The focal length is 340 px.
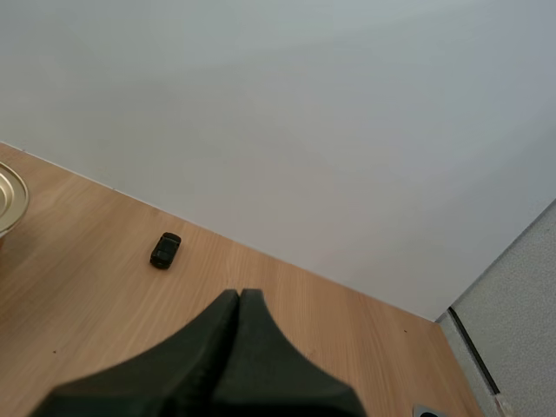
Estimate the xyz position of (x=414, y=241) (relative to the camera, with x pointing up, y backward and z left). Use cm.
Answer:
(-4.7, -53.9, -21.6)

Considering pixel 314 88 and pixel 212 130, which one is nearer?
pixel 314 88

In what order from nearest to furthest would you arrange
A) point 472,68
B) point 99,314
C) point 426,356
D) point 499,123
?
point 99,314 < point 472,68 < point 499,123 < point 426,356

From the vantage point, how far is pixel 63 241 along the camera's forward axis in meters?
0.401

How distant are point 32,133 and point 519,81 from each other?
0.665m

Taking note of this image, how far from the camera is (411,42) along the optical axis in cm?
40.1

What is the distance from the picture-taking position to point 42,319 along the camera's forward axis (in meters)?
0.318

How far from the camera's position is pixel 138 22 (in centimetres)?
40.5

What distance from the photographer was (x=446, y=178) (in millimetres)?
484

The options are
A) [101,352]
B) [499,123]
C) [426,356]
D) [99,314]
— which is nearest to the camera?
[101,352]

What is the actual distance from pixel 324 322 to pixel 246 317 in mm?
427

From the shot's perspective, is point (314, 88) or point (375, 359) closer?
point (314, 88)

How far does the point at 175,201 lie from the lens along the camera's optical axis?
52.7 centimetres

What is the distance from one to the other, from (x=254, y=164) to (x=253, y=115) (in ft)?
0.234

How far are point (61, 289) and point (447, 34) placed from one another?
52.1 centimetres

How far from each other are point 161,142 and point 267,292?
0.866 feet

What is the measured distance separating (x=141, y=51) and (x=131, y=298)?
30.4 centimetres

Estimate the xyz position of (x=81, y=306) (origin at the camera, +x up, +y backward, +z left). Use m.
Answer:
(-0.098, -0.346, 0.206)

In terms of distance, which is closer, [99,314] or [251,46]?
[99,314]

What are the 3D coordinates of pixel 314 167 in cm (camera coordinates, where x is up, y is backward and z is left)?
(6.4, -48.6, -4.9)

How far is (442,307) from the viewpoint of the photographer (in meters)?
0.605

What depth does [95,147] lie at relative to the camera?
49.0cm

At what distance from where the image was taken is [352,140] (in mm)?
463
